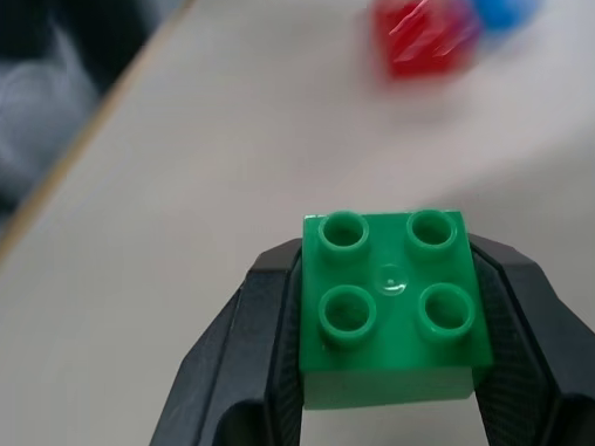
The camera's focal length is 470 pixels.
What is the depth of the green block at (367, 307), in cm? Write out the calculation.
Real size ≈ 3.0 cm
Opposite edges: (301, 313), (480, 298)
Apparent size = √((480 - 301)² + (313 - 298)²) = 180 px
Depth = focal length · real size / apparent size = 470 · 3.0 / 180 = 7.8 cm
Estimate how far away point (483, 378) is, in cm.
7.7
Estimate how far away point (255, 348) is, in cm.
6.3
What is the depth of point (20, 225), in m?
0.15
